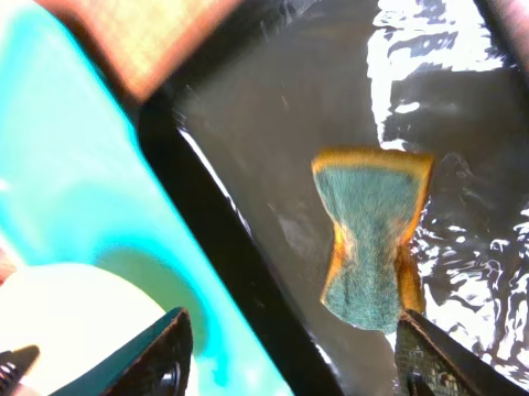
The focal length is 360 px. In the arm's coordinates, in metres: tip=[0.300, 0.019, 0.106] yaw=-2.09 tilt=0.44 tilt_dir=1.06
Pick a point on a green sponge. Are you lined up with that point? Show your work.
Green sponge: pixel (369, 180)
Spot straight below the gripper: (373, 201)
Offset right in the picture ≈ -0.003 m
Offset up in the picture ≈ 0.010 m
Picture right, in the arm's axes = (cos(yaw), sin(yaw)) = (cos(-2.09), sin(-2.09)) = (-0.496, -0.868)
Picture up, in the arm's axes = (-sin(yaw), cos(yaw)) = (0.868, -0.496)
Move = offset right × picture right + offset up × picture up = -0.003 × (-0.496, -0.868) + 0.010 × (0.868, -0.496) = (0.010, -0.002) m
Target = tip + move = (0.300, 0.019) + (0.010, -0.002) = (0.310, 0.017) m
Distance to move = √(0.010² + (-0.002)²) = 0.010 m
Lined up (within 0.02 m)? 0.010 < 0.02, so yes
